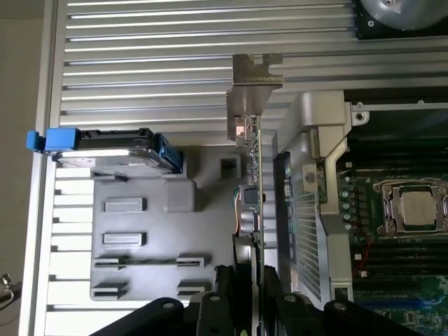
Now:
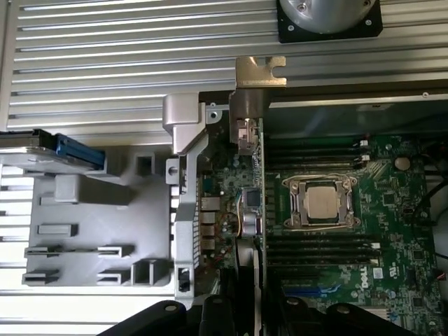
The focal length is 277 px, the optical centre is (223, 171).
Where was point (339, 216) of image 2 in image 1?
[436, 223]
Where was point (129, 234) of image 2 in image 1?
[203, 243]
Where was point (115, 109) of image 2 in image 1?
[182, 106]
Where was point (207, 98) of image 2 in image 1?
[353, 97]
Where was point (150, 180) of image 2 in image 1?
[227, 184]
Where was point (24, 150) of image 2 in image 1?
[126, 152]
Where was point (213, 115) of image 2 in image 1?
[359, 117]
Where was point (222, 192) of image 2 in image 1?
hidden
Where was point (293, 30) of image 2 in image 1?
[373, 26]
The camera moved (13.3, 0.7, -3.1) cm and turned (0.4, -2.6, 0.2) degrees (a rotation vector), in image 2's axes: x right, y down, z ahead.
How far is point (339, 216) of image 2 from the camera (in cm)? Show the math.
In image 1: (436, 223)
Lens distortion: small
Without the rotation = (436, 223) rotated by (-0.4, 2.6, -0.2) degrees = (457, 226)
Disparity in x = 457 − 339 = 118 px
Pixels from centre = 457 − 223 = 234 px
Depth = (focal length × move right − pixels from centre × move ahead) ÷ disparity = (277 × 13.3 − 234 × (-3.1)) ÷ 118 = (3684.1 − (-725.4)) ÷ 118 = 4409.5 ÷ 118 = 37.4 cm
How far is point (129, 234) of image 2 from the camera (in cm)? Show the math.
In image 1: (203, 243)
Lens distortion: small
Without the rotation = (203, 243) rotated by (-0.4, 2.6, -0.2) degrees = (216, 245)
Disparity in x = 216 − 129 = 87 px
Pixels from centre = 216 − 223 = -7 px
Depth = (focal length × move right − pixels from centre × move ahead) ÷ disparity = (277 × 13.3 − (-7) × (-3.1)) ÷ 87 = (3684.1 − 21.7) ÷ 87 = 3662.4 ÷ 87 = 42.1 cm
